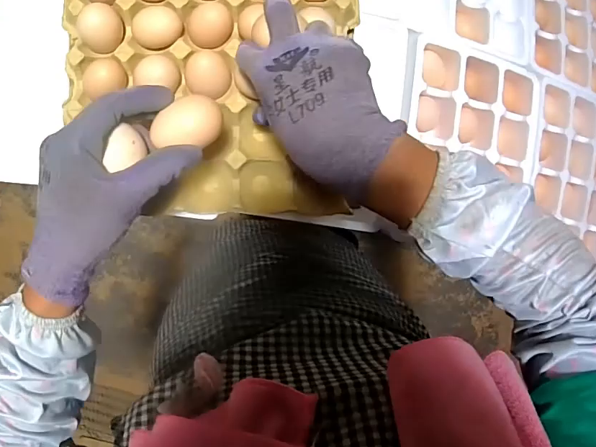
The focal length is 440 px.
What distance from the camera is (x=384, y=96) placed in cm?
47.6

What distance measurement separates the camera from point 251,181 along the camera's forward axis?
421 millimetres

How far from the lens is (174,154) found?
10.84 inches

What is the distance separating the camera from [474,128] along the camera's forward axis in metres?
0.517

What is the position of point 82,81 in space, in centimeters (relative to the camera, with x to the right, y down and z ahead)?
(-18.7, -13.0, 34.7)

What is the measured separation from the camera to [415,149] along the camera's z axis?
279mm

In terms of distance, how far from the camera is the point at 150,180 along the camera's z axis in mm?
265

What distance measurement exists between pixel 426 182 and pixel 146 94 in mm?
185

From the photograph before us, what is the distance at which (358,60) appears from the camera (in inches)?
10.89

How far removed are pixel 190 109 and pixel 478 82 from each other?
40.3 cm

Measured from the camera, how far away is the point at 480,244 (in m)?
0.265

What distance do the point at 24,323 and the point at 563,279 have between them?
1.180ft

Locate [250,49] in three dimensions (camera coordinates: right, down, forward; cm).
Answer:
(-3.1, -12.6, 30.3)

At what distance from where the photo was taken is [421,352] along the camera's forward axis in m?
0.257

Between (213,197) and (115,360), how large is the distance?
124.5 cm

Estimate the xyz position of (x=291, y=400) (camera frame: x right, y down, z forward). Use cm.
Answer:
(-0.1, 10.0, 23.9)
